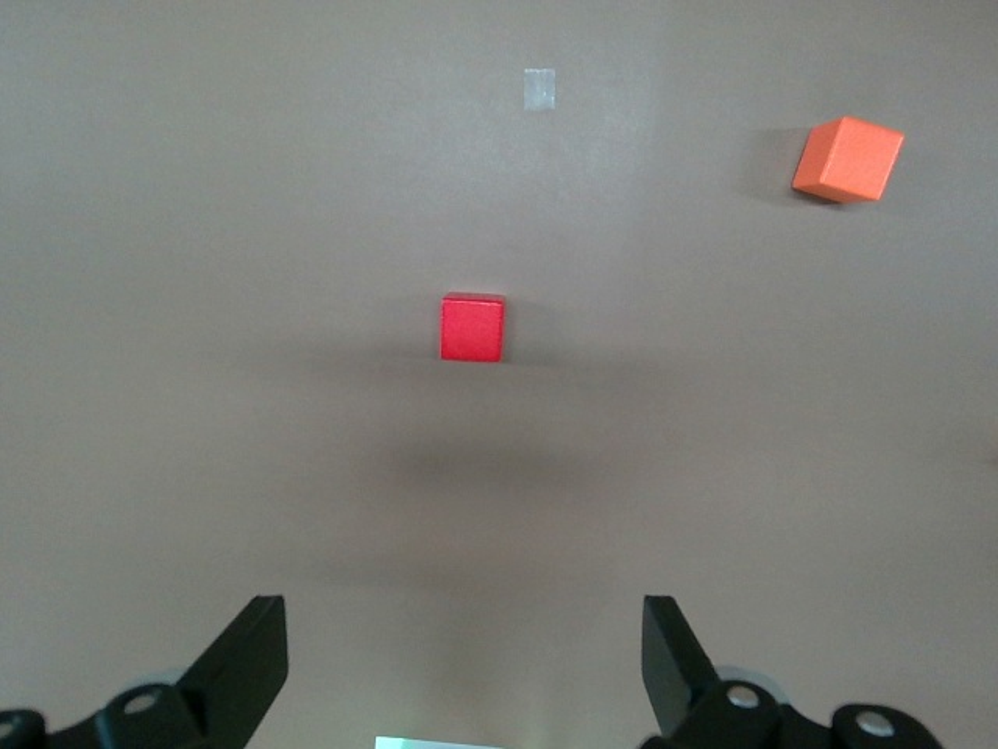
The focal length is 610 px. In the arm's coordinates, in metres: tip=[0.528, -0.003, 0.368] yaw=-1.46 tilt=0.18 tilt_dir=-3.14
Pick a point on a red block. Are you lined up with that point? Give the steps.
Red block: pixel (473, 319)
Going straight down, the gripper lands at: (497, 348)
Offset right in the image ≈ -0.018 m
Offset up in the image ≈ 0.024 m
Image right, in the arm's axes = (cos(yaw), sin(yaw)) = (cos(-1.46), sin(-1.46)) = (0.111, -0.994)
Image up, in the arm's axes = (-sin(yaw), cos(yaw)) = (0.994, 0.111)
Move = offset right × image right + offset up × image up = -0.018 × (0.111, -0.994) + 0.024 × (0.994, 0.111) = (0.022, 0.021) m
Target = tip + move = (0.528, -0.003) + (0.022, 0.021) = (0.550, 0.018) m
Distance to move = √(0.022² + 0.021²) = 0.030 m
Lined up (within 0.02 m)? 0.030 ≥ 0.02, so no
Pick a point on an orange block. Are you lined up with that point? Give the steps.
Orange block: pixel (850, 155)
Going straight down, the gripper lands at: (497, 348)
Offset right in the image ≈ 0.264 m
Offset up in the image ≈ 0.140 m
Image right, in the arm's axes = (cos(yaw), sin(yaw)) = (cos(-1.46), sin(-1.46)) = (0.111, -0.994)
Image up, in the arm's axes = (-sin(yaw), cos(yaw)) = (0.994, 0.111)
Move = offset right × image right + offset up × image up = 0.264 × (0.111, -0.994) + 0.140 × (0.994, 0.111) = (0.168, -0.247) m
Target = tip + move = (0.528, -0.003) + (0.168, -0.247) = (0.696, -0.250) m
Distance to move = √(0.168² + (-0.247)²) = 0.299 m
Lined up (within 0.02 m)? 0.299 ≥ 0.02, so no
